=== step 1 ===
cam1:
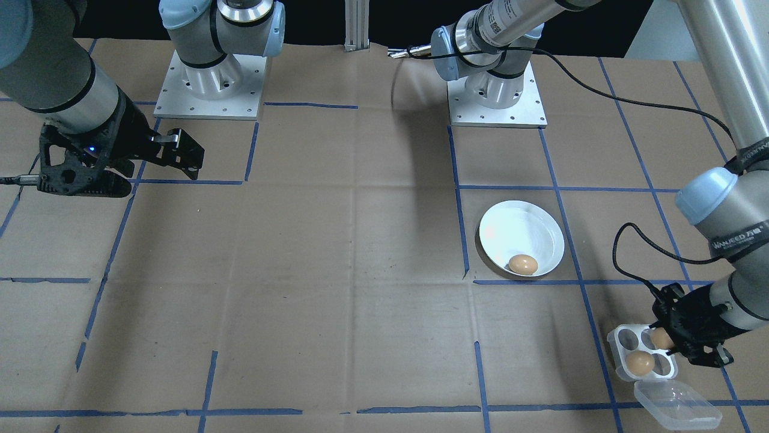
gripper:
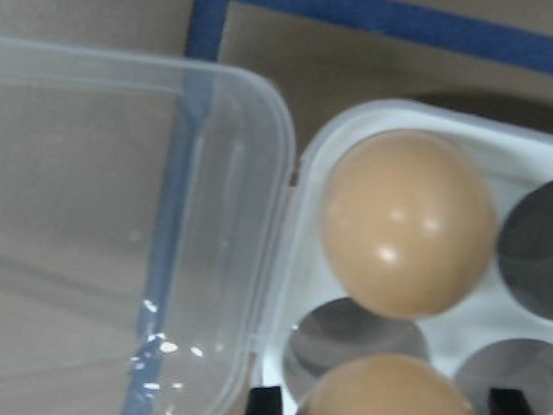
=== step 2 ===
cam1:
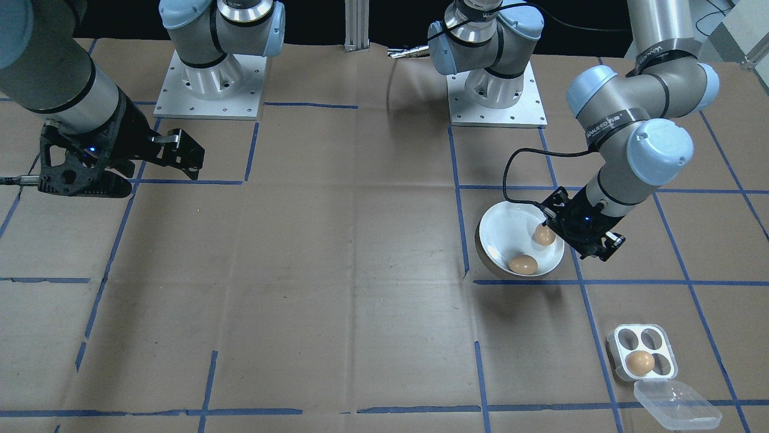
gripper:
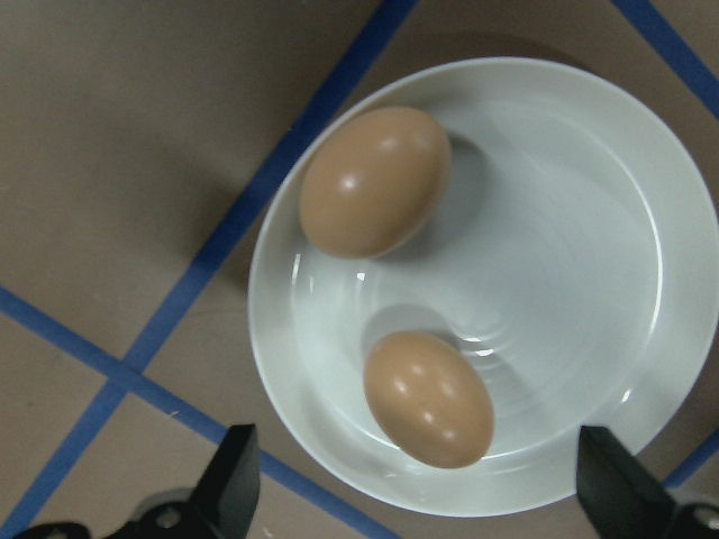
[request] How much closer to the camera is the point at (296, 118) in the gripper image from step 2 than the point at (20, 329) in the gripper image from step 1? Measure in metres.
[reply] 0.054 metres.
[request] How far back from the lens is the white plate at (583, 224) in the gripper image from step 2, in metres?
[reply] 0.209 metres.
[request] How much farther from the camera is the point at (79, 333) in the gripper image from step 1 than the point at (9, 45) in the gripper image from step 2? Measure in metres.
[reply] 0.068 metres.
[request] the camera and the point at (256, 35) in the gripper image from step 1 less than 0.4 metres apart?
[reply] Yep.
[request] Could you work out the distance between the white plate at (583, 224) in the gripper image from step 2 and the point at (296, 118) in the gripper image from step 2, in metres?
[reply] 0.121 metres.
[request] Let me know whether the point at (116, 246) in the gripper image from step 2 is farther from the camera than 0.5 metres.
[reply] Nope.
